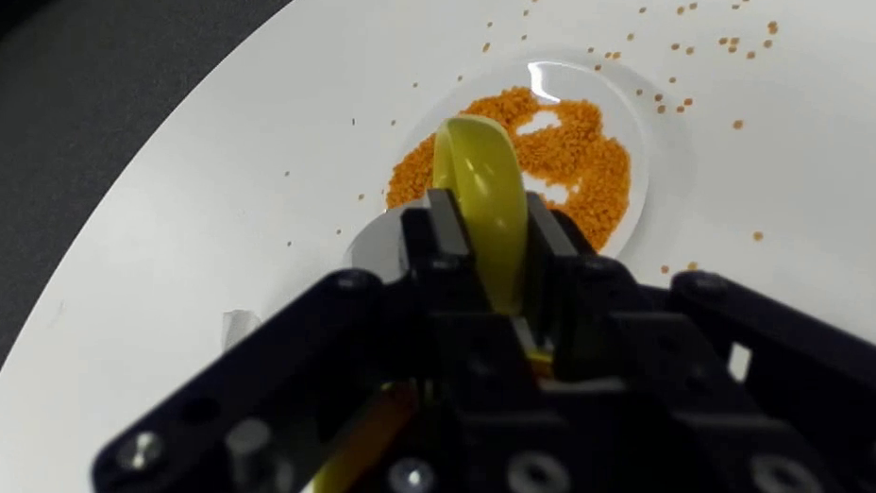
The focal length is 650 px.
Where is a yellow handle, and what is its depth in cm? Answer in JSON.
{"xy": [476, 168], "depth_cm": 15.6}
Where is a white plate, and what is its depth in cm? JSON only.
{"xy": [560, 78], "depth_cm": 44.7}
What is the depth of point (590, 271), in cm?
12.2
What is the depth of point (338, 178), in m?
0.554
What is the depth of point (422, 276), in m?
0.119
